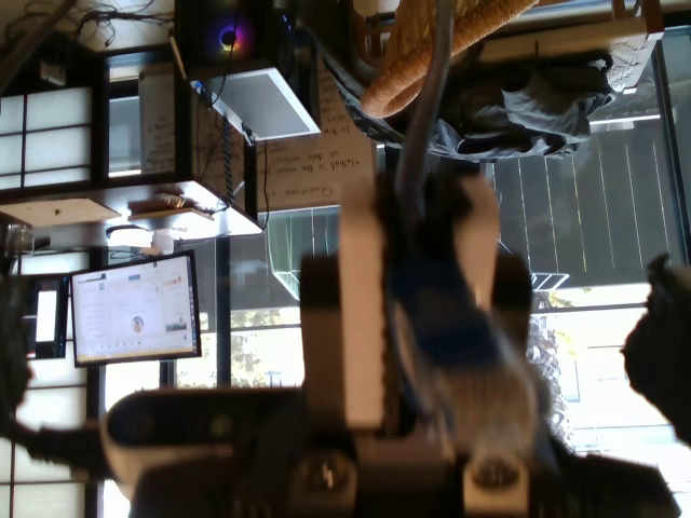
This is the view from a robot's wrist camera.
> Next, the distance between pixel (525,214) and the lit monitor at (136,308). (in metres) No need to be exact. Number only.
1.9
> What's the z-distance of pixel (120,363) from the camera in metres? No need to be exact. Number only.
1.9
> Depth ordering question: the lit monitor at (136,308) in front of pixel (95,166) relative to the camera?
yes
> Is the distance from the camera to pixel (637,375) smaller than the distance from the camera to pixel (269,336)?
yes
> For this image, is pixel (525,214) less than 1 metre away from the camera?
no
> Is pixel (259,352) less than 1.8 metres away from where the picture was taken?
no
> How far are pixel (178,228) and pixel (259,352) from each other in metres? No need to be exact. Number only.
1.0
